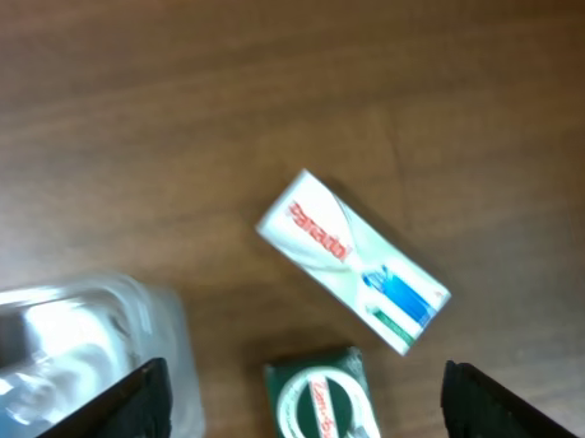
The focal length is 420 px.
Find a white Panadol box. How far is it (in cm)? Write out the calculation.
Location: (311, 227)
Endpoints: (278, 198), (426, 323)
Apparent size = √((426 - 278)² + (323 - 198)²) = 194 px
Actual size ≈ 12.1 cm
Depth = focal length · actual size / apparent size = 420 · 12.1 / 194 = 26.2 cm
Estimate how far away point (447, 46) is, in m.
0.303
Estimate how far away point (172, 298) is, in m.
0.276
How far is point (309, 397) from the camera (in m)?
0.250
